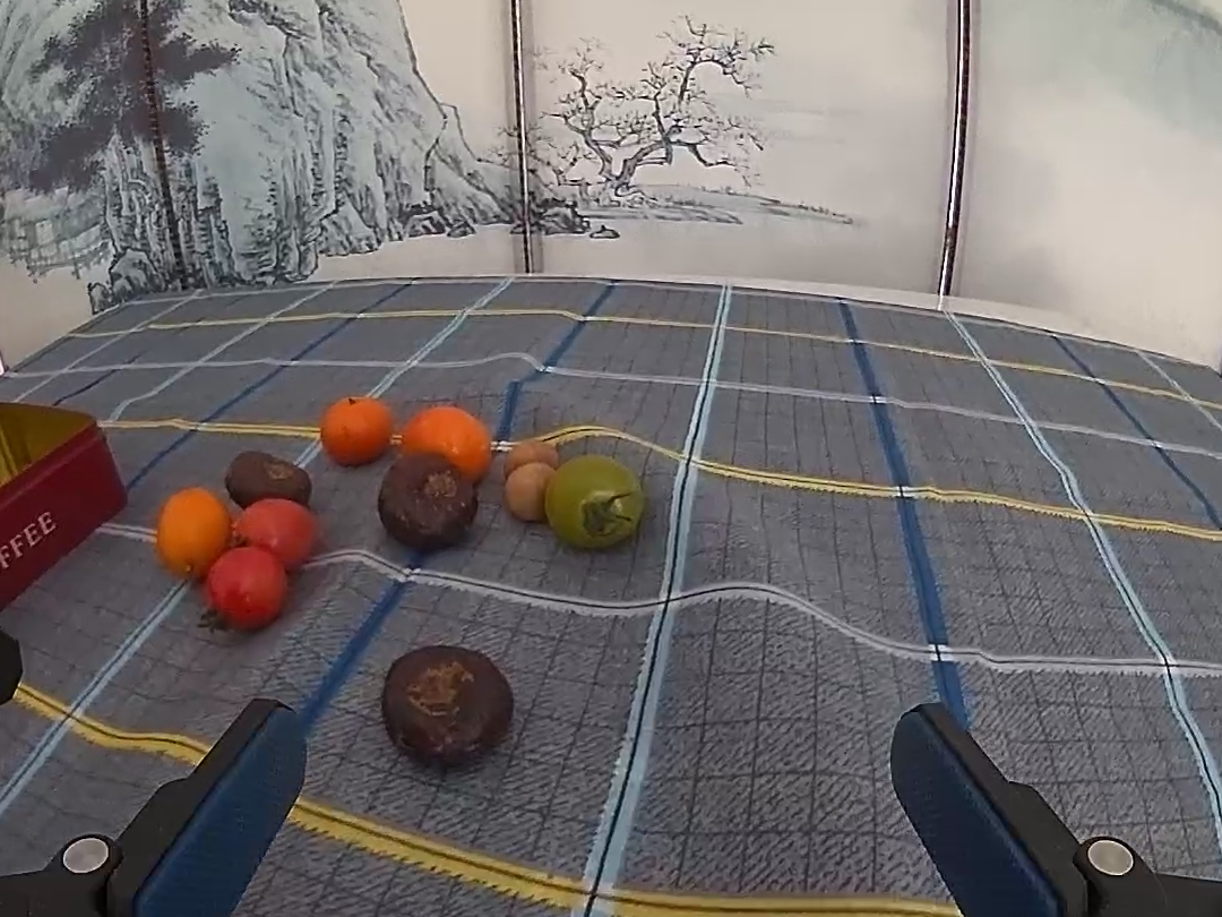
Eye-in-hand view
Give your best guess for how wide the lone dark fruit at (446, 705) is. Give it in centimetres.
about 3.9 centimetres
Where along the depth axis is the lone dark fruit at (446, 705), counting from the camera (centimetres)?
about 18.8 centimetres
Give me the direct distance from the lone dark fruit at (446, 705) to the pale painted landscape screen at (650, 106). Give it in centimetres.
about 70.8 centimetres
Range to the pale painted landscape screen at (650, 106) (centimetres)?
about 68.4 centimetres
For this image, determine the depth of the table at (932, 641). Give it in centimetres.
about 23.0 centimetres
